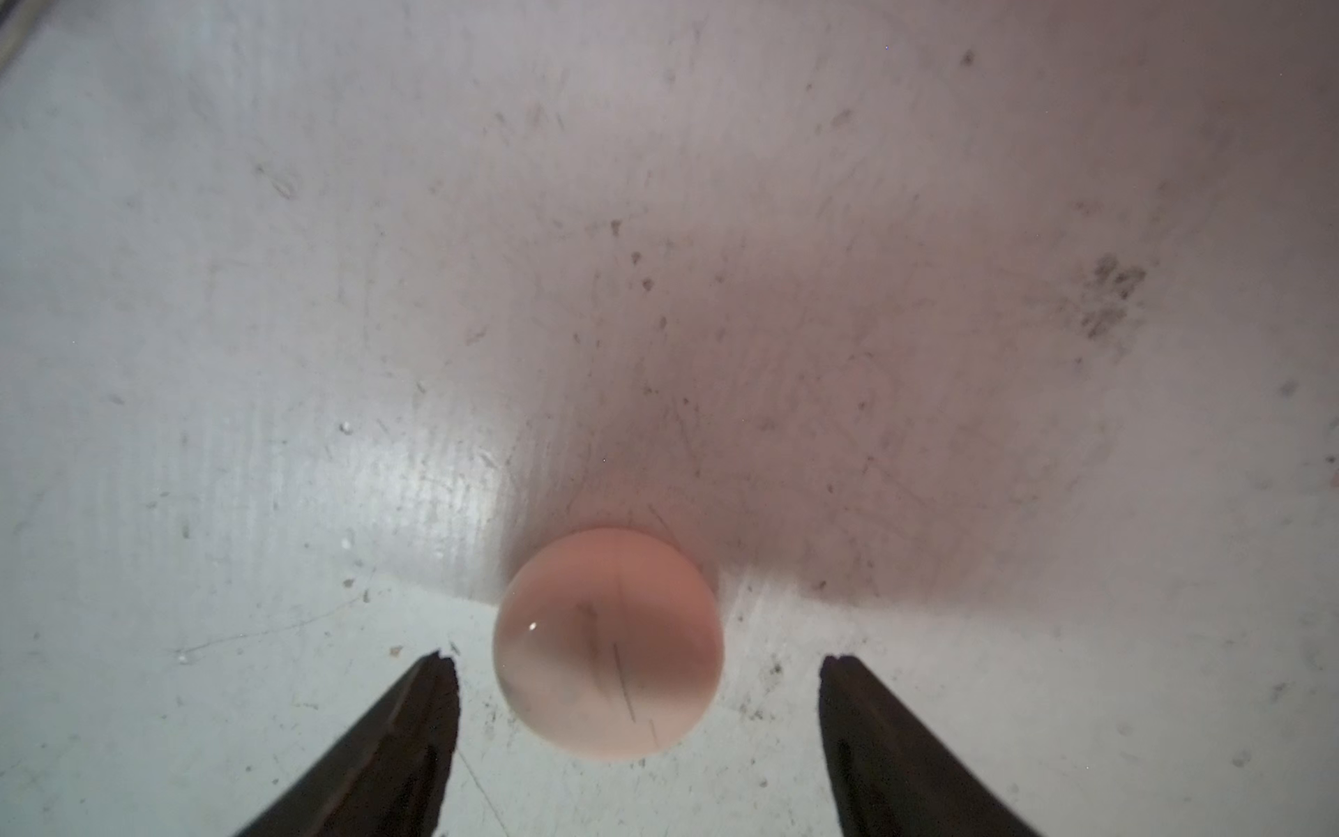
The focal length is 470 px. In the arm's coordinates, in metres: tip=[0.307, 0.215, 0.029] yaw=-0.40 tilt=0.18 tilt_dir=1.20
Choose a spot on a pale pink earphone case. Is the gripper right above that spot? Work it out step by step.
Pale pink earphone case: at (607, 644)
Spot straight below the gripper: (654, 685)
Offset right in the picture: about -0.010 m
Offset up in the picture: about 0.010 m
Picture right, in the arm's axes = (cos(yaw), sin(yaw)) = (cos(-0.40), sin(-0.40)) = (0.921, -0.389)
Picture up, in the arm's axes = (-sin(yaw), cos(yaw)) = (0.389, 0.921)
Move = offset right * picture right + offset up * picture up = -0.010 * (0.921, -0.389) + 0.010 * (0.389, 0.921) = (-0.005, 0.013) m
New position = tip + move = (0.307, 0.215) + (-0.005, 0.013) = (0.302, 0.228) m
Distance to move = sqrt((-0.005)^2 + 0.013^2) = 0.014 m
Lined up (within 0.02 m)? 0.014 < 0.02, so yes
